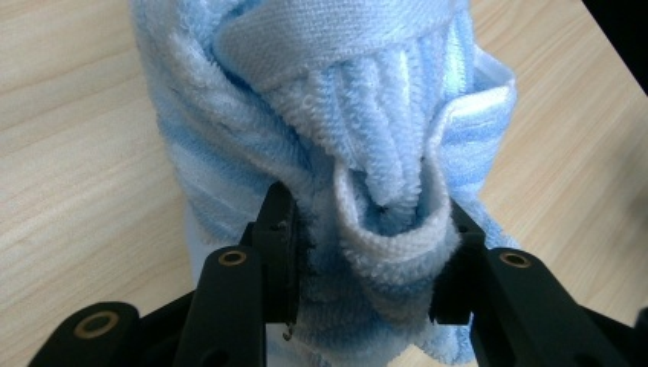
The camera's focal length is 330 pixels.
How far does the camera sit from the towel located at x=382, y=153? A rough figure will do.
Somewhere near 7 centimetres.

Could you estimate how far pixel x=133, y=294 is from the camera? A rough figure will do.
That's 15 centimetres.

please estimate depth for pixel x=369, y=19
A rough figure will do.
I'd say 7 centimetres.

